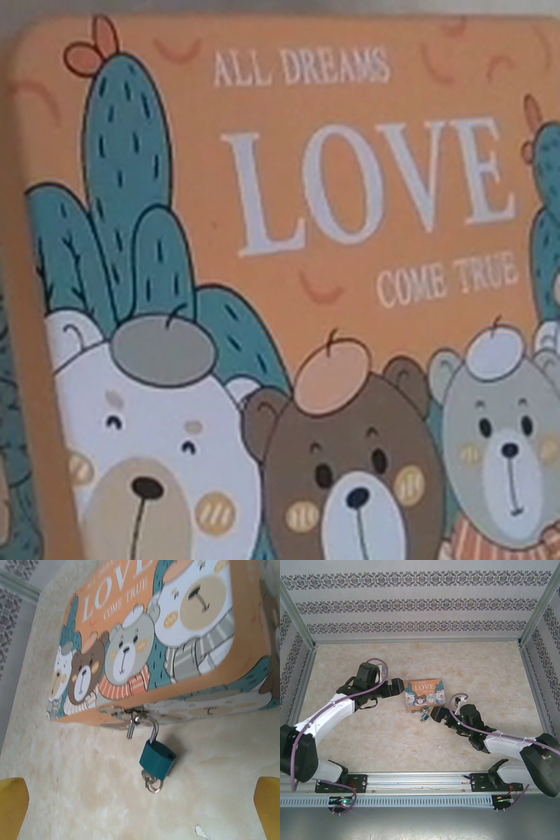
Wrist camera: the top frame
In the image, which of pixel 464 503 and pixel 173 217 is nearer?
pixel 173 217

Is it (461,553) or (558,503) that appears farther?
(558,503)

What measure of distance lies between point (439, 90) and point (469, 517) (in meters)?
0.10

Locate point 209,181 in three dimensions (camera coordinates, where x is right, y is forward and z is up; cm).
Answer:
(-1.4, 21.3, 1.9)

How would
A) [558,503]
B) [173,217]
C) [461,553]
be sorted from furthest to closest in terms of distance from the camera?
[558,503]
[461,553]
[173,217]

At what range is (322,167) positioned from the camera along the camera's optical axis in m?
0.23

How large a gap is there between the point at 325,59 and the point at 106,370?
8.7 cm

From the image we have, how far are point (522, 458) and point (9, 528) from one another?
0.12 m

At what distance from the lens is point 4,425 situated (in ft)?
0.67

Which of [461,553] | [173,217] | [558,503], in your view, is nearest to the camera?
[173,217]

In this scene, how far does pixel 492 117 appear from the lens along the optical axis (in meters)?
0.27

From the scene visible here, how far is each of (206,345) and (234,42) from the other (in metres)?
0.06

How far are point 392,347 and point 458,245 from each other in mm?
33

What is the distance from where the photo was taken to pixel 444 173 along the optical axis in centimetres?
25.9

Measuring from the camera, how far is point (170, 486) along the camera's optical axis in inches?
7.80

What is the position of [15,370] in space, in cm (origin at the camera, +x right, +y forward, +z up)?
(-4.8, 19.7, -1.7)

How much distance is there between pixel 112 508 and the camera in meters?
0.19

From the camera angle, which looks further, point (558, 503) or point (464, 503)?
point (558, 503)

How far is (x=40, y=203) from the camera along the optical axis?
18.7 cm

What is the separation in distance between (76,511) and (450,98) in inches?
5.26

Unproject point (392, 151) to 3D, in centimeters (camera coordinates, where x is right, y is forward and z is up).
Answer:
(2.3, 24.8, 2.8)

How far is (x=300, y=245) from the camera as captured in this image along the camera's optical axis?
0.23 metres

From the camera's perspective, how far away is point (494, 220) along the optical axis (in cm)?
26.7
